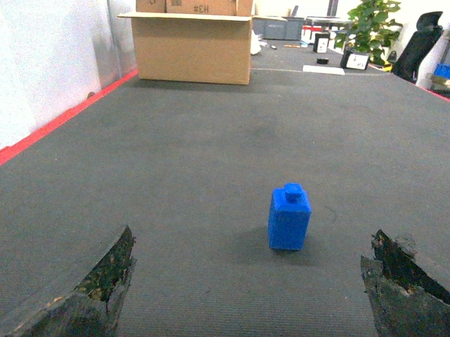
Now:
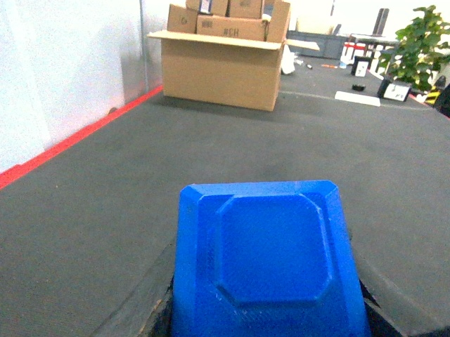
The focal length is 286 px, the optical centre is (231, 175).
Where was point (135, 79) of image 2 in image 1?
[108, 64]
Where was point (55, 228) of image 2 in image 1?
[67, 192]
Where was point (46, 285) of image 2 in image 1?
[74, 234]
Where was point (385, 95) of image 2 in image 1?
[348, 65]
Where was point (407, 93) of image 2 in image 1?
[366, 62]
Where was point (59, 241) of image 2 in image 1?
[75, 201]
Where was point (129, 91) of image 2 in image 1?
[103, 77]
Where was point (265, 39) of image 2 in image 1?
[235, 14]
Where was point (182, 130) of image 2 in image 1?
[166, 105]
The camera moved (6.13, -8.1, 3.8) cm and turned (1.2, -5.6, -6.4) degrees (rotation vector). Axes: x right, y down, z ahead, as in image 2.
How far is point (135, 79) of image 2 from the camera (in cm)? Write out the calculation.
Match in image 1: (108, 64)
Lens distortion: small
Without the rotation = (108, 64) rotated by (-1.2, 5.6, 6.4) degrees = (153, 64)
Parallax in x = 153 − 135 = 18 px
Pixels from centre = 153 − 231 = -78 px
Depth = (focal length × move right − pixels from centre × move ahead) ÷ parallax = (286 × 6.13 − (-78) × 3.8) ÷ 18 = (1753.18 − (-296.4)) ÷ 18 = 2049.58 ÷ 18 = 113.9 cm
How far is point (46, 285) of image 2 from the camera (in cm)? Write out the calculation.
Match in image 1: (74, 234)
Lens distortion: small
Without the rotation = (74, 234) rotated by (-1.2, 5.6, 6.4) degrees = (103, 222)
Parallax in y = 222 − 285 = -63 px
Pixels from centre = 222 − 175 = 47 px
Depth = (focal length × move down − pixels from centre × move ahead) ÷ parallax = (286 × (-8.1) − 47 × 3.8) ÷ (-63) = (-2316.6 − 178.6) ÷ (-63) = -2495.2 ÷ (-63) = 39.6 cm
